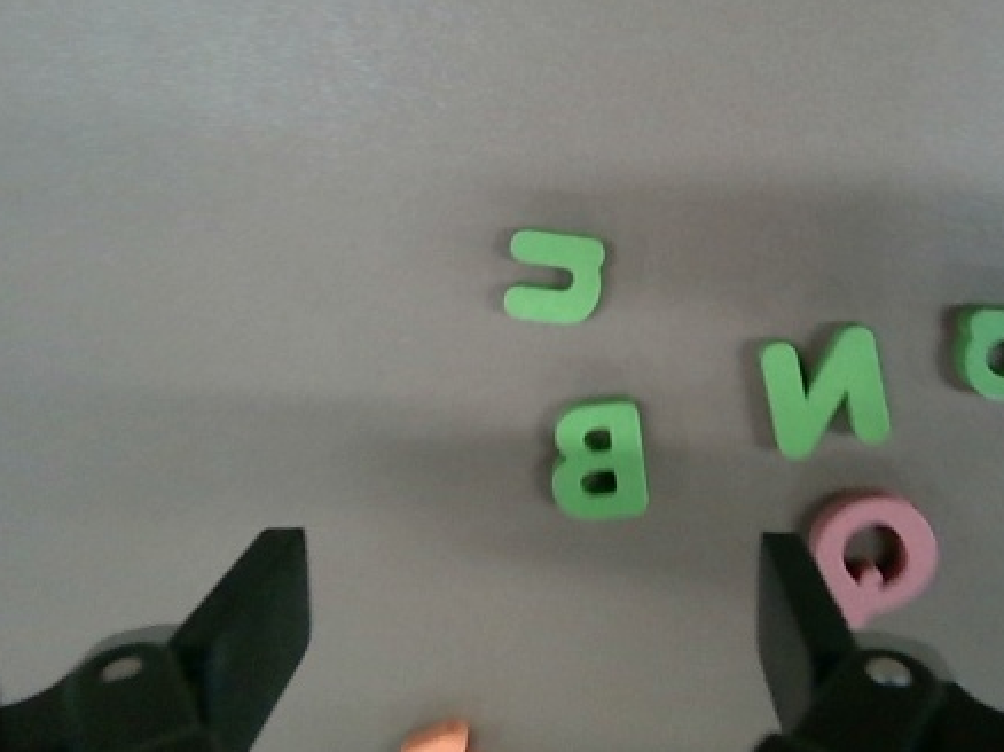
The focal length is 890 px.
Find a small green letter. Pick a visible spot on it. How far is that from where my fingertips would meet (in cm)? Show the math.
Where the fingertips would meet: at (531, 593), depth ≈ 16.4 cm
Small green letter: at (597, 482), depth ≈ 24.2 cm
Forward = object depth - fingertip depth = 24.2 - 16.4 = 7.8 cm
Right of the fingertips ≈ 1.3 cm
Down from the fingertips ≈ -0.1 cm
Straight-line distance = sqrt(forward^2 + right^2 + down^2) = sqrt(7.8^2 + 1.3^2 + (-0.1)^2) = 7.9 cm
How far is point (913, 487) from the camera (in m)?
0.245
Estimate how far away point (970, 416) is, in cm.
24.2
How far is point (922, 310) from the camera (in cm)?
23.8
